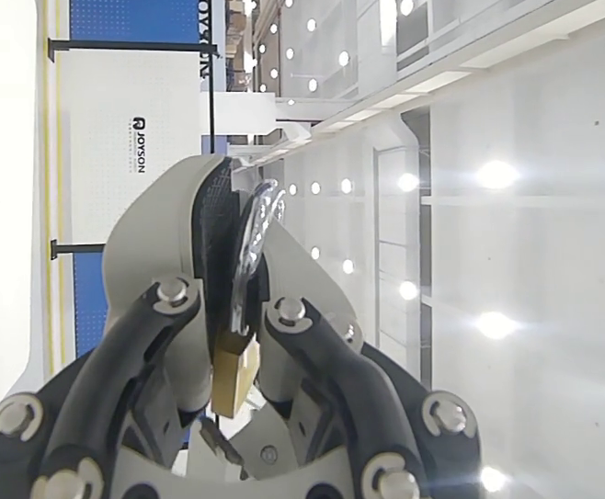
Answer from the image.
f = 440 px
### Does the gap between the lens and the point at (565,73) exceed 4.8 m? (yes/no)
Yes.

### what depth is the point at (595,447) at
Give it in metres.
Depth: 6.94 m.

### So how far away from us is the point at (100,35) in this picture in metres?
Its depth is about 2.82 m.

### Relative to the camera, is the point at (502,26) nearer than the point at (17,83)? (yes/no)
No.

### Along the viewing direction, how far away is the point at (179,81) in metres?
Somewhere near 2.99 m.

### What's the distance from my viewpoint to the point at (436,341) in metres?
Depth: 9.07 m.

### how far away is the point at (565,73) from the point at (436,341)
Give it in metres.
roughly 5.17 m

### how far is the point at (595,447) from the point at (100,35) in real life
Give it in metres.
The distance is about 8.21 m.

